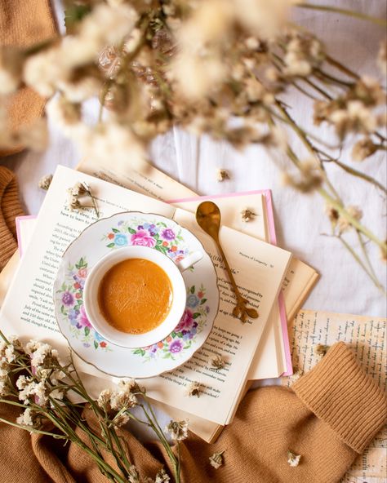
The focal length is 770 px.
Q: Is the teacup at (108, 273) small enough across to fit a 0.21m opening? (Y/N)
A: Y
Q: Let me check the distance from the gold spoon at (212, 230) to the orange tea at (135, 295). (in m) Answer in a sentence.
A: In the real scene, the gold spoon at (212, 230) and the orange tea at (135, 295) are separated by 0.102m, point to point.
Q: Along its longest axis, how long is the book page at (228, 329), in m? Answer in a sentence.
A: The overall length of the book page at (228, 329) works out to 0.181m.
Q: What's the z-distance of the teacup at (108, 273) from the camera, in m? Answer in a sentence.
A: The camera sees the teacup at (108, 273) at a depth of 0.680m.
Q: What depth would a depth sensor at the camera report for the floral saucer at (114, 241), in m? Answer in a sentence.
A: The estimated depth of the floral saucer at (114, 241) from the camera is 0.704m.
Q: Quick question, how long is the gold spoon, in m? Answer in a sentence.
A: Based on the photo, the length of the gold spoon is estimated at 0.118m.
